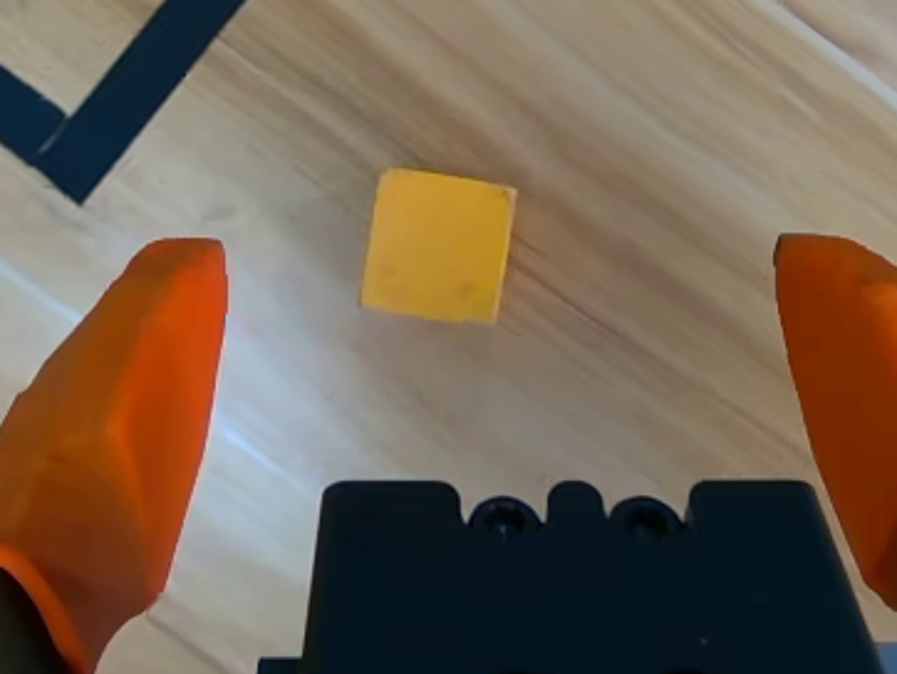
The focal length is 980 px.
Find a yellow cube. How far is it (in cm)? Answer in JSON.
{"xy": [444, 226], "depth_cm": 28.9}
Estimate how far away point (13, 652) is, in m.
0.084
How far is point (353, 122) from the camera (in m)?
0.309
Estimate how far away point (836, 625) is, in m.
0.071
